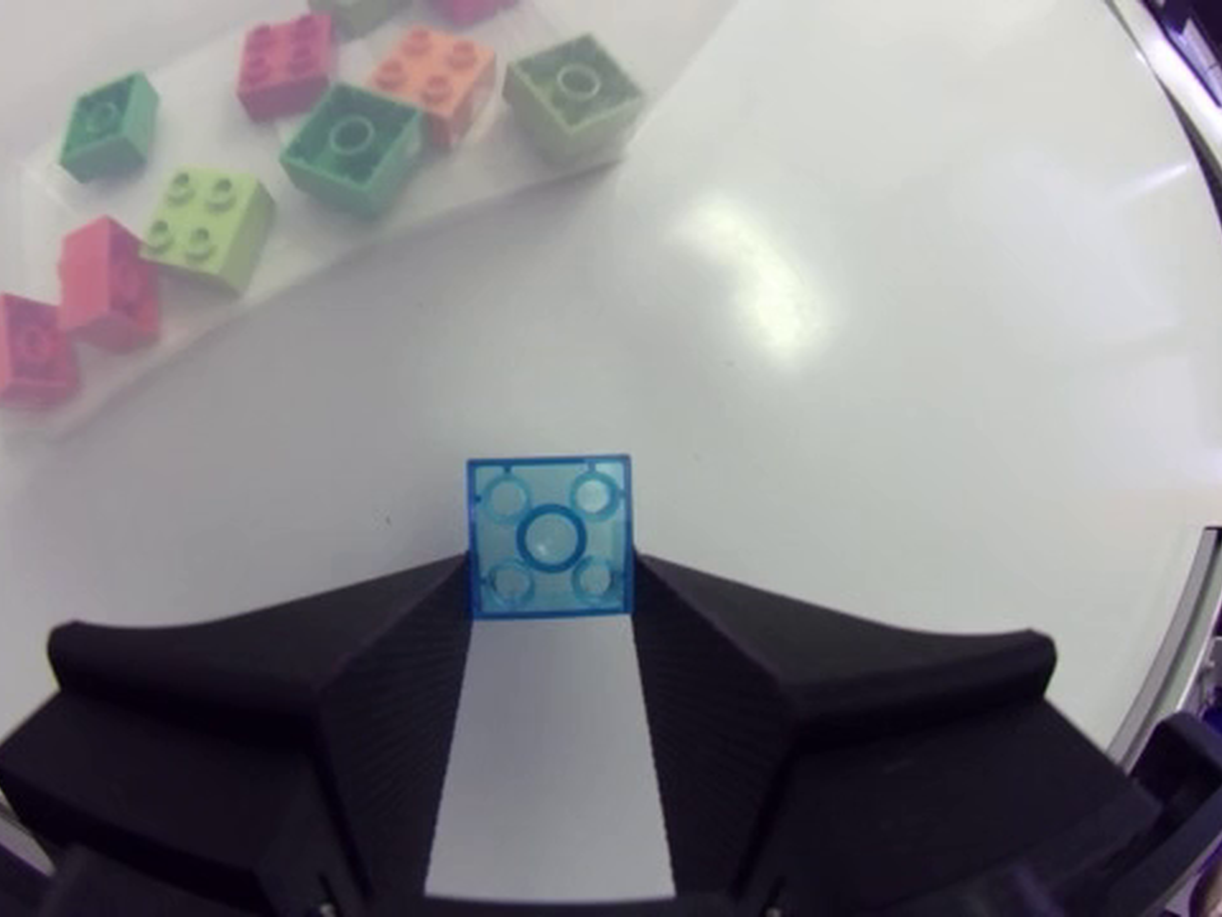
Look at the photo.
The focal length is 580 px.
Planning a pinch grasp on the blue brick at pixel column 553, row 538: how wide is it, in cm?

3.0 cm.

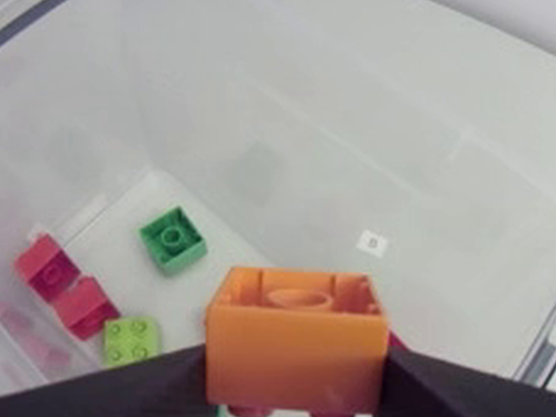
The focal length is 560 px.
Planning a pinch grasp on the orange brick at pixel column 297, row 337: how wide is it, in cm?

3.0 cm.

